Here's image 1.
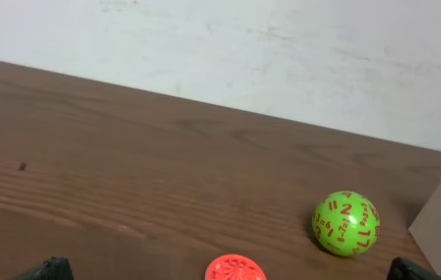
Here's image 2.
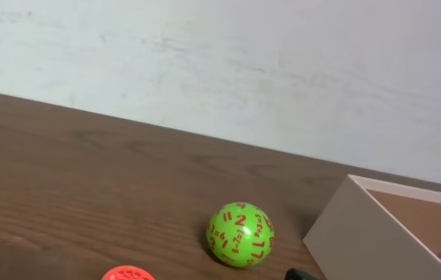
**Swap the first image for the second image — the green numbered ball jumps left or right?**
left

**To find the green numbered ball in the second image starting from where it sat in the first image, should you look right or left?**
left

